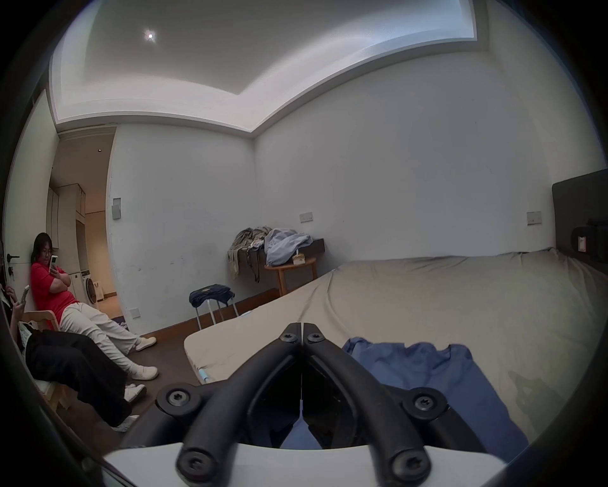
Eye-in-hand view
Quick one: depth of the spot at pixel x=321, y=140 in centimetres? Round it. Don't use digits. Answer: One hundred sixty-eight centimetres
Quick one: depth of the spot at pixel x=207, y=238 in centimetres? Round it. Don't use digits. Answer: One hundred eighty-three centimetres
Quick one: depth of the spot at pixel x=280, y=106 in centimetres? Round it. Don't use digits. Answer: One hundred seventy-five centimetres
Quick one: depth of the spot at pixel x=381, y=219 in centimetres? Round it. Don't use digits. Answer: One hundred forty-four centimetres
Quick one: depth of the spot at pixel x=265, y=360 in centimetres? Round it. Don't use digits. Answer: Seven centimetres
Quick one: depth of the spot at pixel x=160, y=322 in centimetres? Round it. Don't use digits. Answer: One hundred thirty-three centimetres
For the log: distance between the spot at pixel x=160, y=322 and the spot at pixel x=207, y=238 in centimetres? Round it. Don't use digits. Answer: One hundred six centimetres
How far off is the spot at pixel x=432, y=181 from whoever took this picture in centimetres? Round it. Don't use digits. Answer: One hundred twelve centimetres
